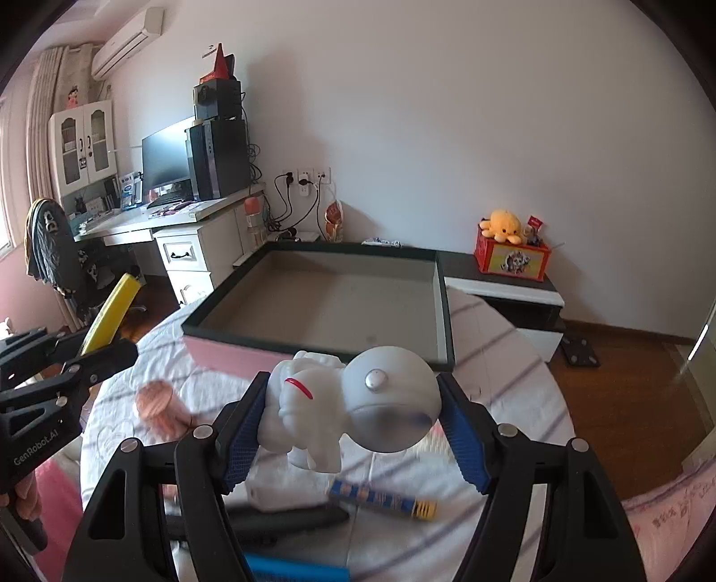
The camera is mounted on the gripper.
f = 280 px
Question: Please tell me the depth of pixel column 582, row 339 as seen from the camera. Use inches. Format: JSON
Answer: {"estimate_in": 49.5}

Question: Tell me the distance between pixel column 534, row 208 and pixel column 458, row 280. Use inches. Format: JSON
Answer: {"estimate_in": 23.4}

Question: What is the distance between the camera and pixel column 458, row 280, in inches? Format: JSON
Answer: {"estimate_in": 41.8}

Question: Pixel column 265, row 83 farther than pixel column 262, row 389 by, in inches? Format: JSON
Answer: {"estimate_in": 35.5}

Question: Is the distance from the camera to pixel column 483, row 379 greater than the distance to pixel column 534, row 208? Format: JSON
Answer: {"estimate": false}

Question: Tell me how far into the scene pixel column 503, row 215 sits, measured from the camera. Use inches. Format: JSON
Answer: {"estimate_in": 39.2}

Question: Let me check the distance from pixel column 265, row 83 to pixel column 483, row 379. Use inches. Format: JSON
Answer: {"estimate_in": 60.1}

